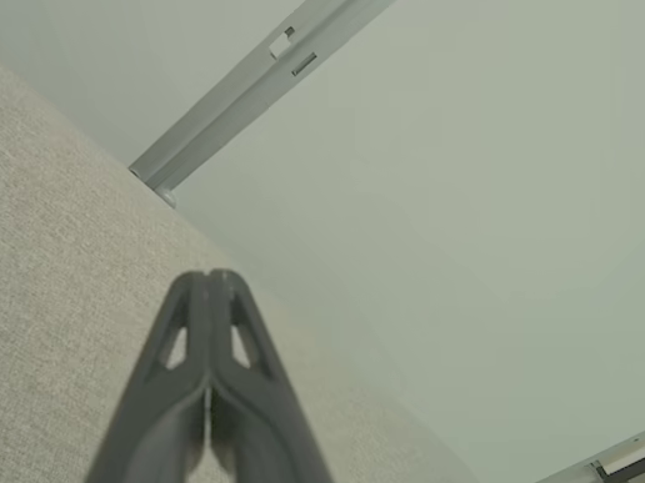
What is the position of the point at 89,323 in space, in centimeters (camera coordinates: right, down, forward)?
(-11.4, 4.1, 28.6)

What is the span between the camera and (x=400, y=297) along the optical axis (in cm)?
97.7

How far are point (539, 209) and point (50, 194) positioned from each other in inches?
29.43

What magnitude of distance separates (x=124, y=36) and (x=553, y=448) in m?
1.073

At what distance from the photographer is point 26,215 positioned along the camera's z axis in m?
0.296

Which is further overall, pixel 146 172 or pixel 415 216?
pixel 415 216

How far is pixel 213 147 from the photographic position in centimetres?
78.5

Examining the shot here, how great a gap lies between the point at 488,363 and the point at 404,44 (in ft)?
1.897

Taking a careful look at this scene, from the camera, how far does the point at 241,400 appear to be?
2.88 inches

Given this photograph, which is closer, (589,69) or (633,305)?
(589,69)

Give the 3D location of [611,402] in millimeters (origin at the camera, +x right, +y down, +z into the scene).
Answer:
(505, 287, 1196)

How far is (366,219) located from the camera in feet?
2.909

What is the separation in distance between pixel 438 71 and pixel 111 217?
0.528 meters

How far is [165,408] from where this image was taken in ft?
0.230

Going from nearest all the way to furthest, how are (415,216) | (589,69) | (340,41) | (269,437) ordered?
(269,437) < (340,41) < (589,69) < (415,216)

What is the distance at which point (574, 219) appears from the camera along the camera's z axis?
946 mm

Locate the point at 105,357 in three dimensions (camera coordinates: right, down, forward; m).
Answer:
(-0.104, 0.056, 0.281)

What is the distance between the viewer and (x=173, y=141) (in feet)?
2.499

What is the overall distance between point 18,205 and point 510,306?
0.862m

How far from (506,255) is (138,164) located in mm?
550

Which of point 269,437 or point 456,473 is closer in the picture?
point 269,437

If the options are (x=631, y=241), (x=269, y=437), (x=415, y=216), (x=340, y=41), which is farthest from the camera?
(x=631, y=241)

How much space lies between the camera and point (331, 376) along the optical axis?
0.533 meters
